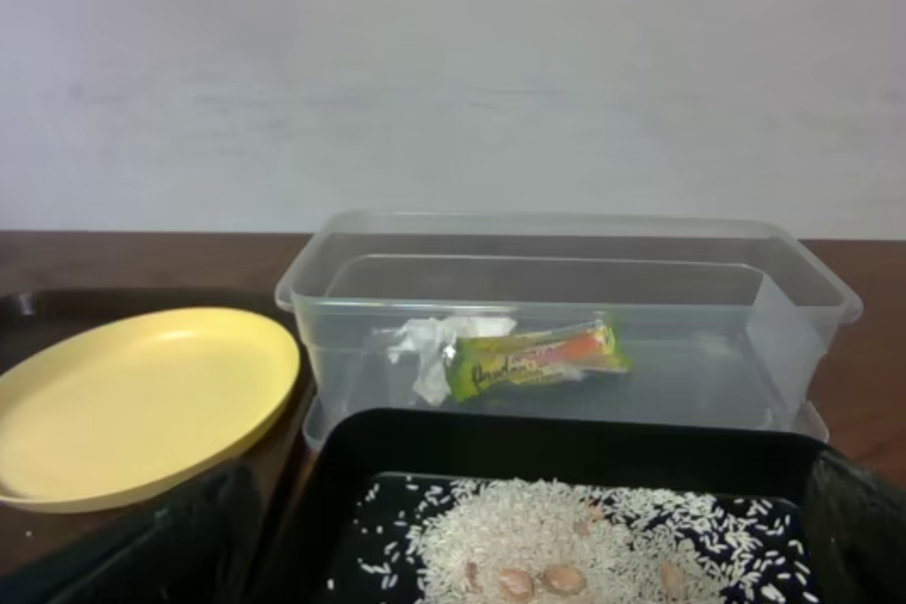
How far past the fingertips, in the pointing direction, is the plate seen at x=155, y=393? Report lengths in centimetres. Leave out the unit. 23.6
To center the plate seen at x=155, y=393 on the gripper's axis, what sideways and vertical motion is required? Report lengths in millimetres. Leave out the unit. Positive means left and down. 246, 137
